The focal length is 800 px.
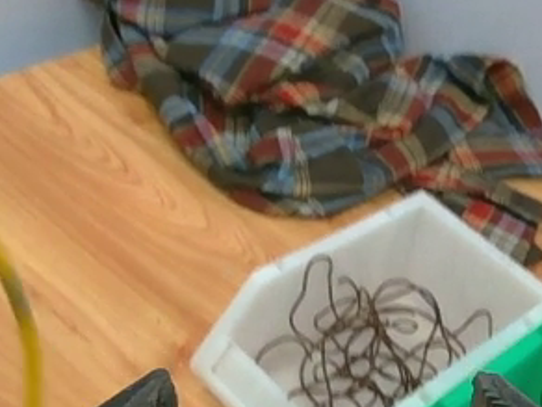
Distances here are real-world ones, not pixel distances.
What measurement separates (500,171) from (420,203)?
19.5 centimetres

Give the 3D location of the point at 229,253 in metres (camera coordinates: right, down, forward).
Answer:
(-0.028, 0.036, 0.565)

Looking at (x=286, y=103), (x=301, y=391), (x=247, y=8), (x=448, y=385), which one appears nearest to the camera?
(x=448, y=385)

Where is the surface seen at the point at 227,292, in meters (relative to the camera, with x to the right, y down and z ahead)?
(-0.028, 0.060, 0.534)

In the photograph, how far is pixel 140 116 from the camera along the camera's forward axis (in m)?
0.679

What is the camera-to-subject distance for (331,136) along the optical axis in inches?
25.36

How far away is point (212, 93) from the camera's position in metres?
0.660

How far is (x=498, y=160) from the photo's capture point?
0.677 metres

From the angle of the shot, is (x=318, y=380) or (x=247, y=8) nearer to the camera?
(x=318, y=380)

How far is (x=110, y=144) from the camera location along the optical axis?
64.5 centimetres

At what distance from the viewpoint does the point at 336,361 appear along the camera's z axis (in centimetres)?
48.4

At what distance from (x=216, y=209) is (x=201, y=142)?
56mm

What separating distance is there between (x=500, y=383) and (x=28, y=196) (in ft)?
1.643

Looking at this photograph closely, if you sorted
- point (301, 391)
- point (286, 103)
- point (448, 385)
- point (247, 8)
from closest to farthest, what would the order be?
point (448, 385), point (301, 391), point (286, 103), point (247, 8)

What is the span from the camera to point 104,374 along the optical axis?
0.473 m

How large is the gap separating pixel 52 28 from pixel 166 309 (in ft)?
1.171

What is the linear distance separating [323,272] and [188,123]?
21.3 cm

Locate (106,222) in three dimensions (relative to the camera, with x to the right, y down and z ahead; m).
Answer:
(-0.113, 0.014, 0.575)

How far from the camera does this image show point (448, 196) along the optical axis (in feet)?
2.051

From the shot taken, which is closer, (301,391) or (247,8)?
(301,391)

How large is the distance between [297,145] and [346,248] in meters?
0.175

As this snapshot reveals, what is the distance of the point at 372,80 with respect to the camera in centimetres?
69.8
